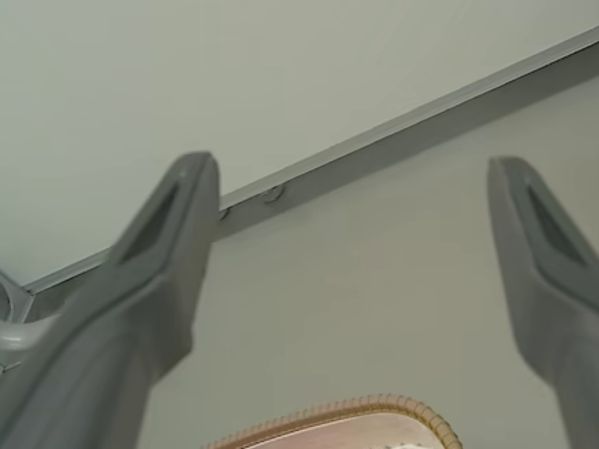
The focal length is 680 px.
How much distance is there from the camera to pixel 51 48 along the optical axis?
2.474ft

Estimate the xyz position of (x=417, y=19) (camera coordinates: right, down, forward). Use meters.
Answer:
(0.132, -0.226, 0.724)

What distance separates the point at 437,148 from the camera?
85.5 cm

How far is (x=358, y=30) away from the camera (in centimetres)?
73.5

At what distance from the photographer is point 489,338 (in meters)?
0.650

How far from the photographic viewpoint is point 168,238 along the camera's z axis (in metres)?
0.092

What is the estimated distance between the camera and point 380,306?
0.746 m

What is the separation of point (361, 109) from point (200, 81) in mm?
195

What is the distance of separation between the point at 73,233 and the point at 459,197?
1.714 feet

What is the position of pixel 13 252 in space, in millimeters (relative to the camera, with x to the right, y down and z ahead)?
(-399, 37, 975)

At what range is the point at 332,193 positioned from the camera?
91.8 centimetres

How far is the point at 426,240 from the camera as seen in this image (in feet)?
2.521

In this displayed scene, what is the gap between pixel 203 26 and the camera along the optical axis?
73.3cm

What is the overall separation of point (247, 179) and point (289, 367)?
0.249m

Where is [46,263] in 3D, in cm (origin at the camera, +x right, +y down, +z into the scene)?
(-35.8, 5.3, 99.1)
